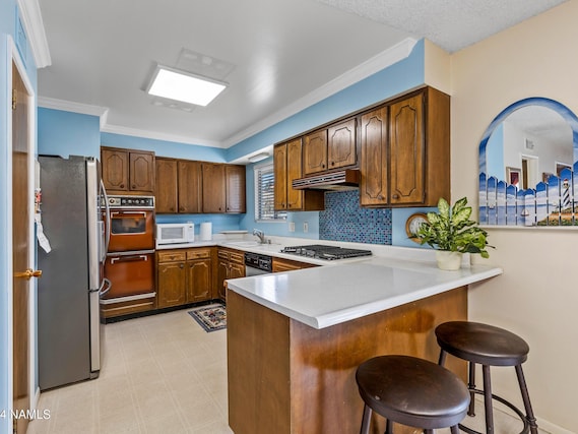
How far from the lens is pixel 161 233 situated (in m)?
4.16

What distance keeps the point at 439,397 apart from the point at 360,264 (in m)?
1.23

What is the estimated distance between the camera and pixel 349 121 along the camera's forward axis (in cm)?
271

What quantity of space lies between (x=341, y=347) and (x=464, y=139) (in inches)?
70.8

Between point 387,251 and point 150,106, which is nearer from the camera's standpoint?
point 387,251

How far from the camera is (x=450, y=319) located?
202cm

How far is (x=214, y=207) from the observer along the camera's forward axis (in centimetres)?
486

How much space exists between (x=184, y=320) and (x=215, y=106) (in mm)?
2638

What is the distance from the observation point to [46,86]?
9.60ft

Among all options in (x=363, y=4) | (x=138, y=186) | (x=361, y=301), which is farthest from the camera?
(x=138, y=186)

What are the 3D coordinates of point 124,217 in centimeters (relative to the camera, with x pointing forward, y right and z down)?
(380, -207, 0)

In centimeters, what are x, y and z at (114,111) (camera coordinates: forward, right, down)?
(360, -208, -126)

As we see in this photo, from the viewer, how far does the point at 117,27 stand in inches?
80.0

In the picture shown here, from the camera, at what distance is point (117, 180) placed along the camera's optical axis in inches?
156

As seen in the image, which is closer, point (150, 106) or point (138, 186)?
point (150, 106)

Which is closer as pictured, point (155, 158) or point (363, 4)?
point (363, 4)

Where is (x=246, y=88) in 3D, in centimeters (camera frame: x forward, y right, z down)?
(300, -42, -128)

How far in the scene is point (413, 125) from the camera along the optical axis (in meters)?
2.20

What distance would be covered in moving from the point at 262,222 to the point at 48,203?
9.21 ft

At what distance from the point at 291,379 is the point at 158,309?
133 inches

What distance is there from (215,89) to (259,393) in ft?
8.77

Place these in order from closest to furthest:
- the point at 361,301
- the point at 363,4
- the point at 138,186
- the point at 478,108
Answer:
1. the point at 361,301
2. the point at 363,4
3. the point at 478,108
4. the point at 138,186

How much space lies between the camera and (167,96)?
311cm
